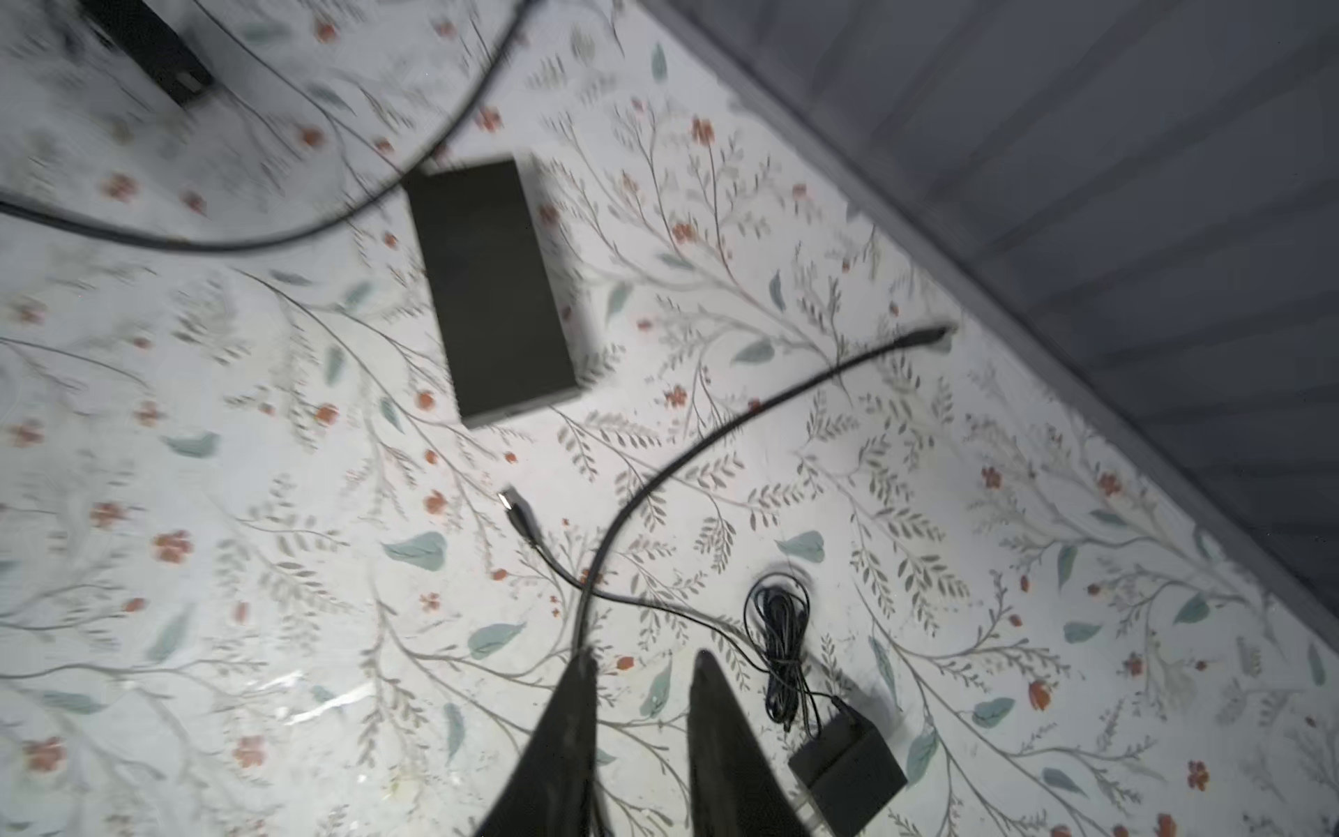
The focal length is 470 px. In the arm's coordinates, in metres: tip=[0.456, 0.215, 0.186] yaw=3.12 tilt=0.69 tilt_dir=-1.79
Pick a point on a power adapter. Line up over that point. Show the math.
Power adapter: at (848, 771)
Spot straight below the gripper: (591, 572)
Offset right in the picture ~ 0.134 m
Offset up in the picture ~ -0.094 m
Picture right, in the arm's axes = (cos(yaw), sin(yaw)) = (cos(3.12), sin(3.12)) = (-1.000, 0.022)
Picture up, in the arm's axes = (-sin(yaw), cos(yaw)) = (-0.022, -1.000)
Move = offset right * picture right + offset up * picture up = 0.134 * (-1.000, 0.022) + (-0.094) * (-0.022, -1.000) = (-0.132, 0.097) m
Goal = tip + move = (0.456, 0.215) + (-0.132, 0.097) = (0.324, 0.312) m
Length of the move = sqrt((-0.132)**2 + 0.097**2) = 0.164 m
Already lined up (within 0.02 m)? 0.164 >= 0.02, so no
